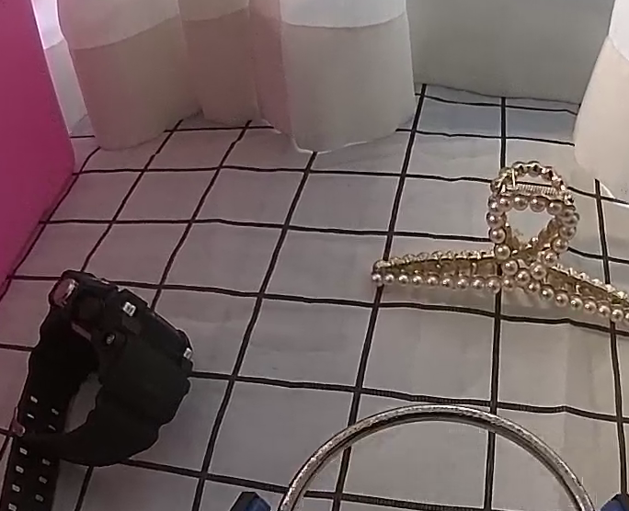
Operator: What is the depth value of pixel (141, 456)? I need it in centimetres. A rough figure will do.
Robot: 19 cm
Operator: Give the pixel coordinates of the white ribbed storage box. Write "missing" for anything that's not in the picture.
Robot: missing
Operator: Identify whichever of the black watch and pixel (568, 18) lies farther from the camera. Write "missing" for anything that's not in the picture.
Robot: pixel (568, 18)
